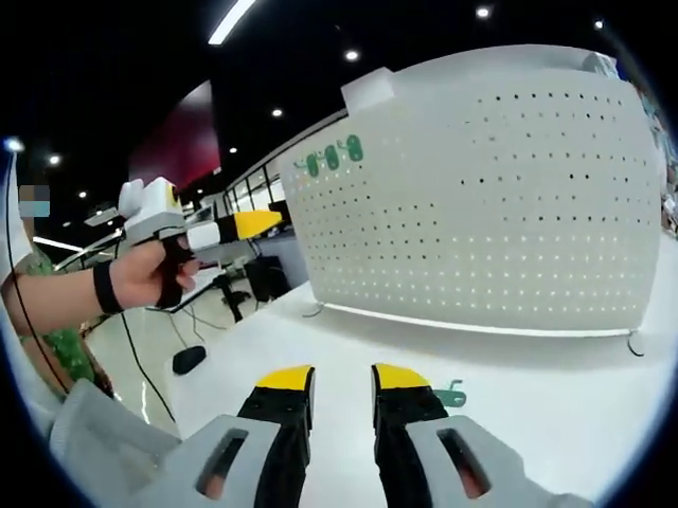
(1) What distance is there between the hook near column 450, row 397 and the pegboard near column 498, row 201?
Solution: 24.2cm
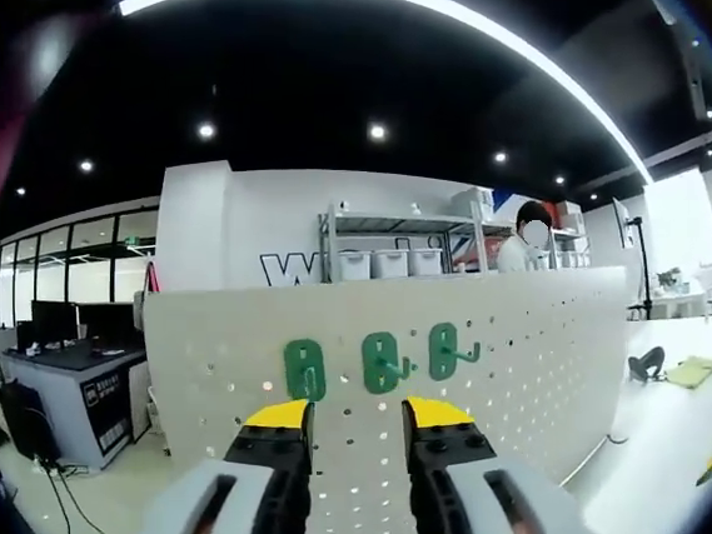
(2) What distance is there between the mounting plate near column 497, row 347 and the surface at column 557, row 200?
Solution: 583.8cm
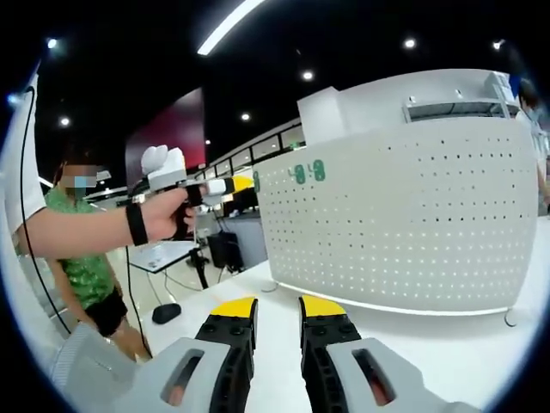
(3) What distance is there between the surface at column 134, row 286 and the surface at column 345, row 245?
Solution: 323.0cm
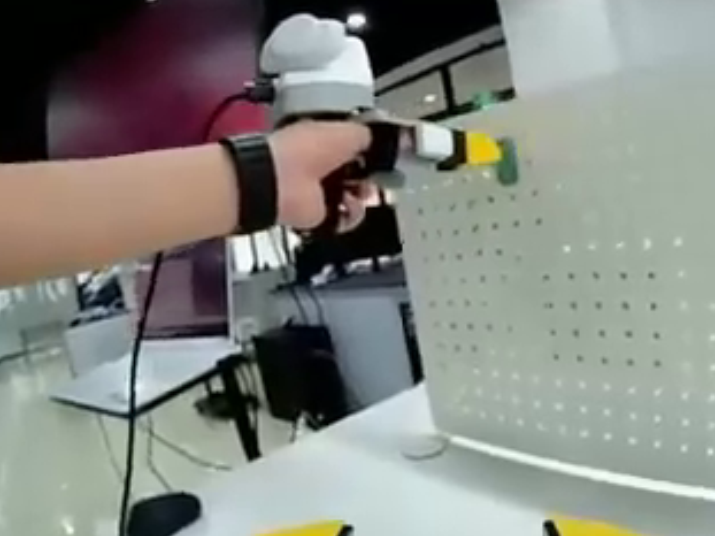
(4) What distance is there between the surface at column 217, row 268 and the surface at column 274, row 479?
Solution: 40.1cm
